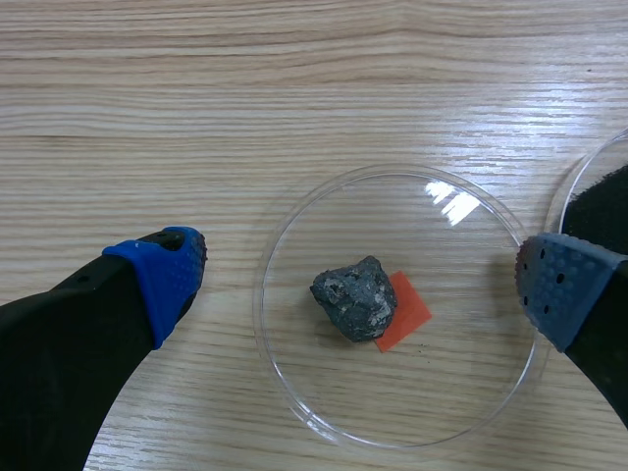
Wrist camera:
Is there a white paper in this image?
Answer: no
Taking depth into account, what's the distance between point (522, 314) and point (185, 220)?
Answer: around 12.1 cm
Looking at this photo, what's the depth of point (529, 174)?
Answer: around 12.9 cm
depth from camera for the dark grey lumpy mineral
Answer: around 11.5 cm
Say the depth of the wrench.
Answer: I don't see any wrench in this image.
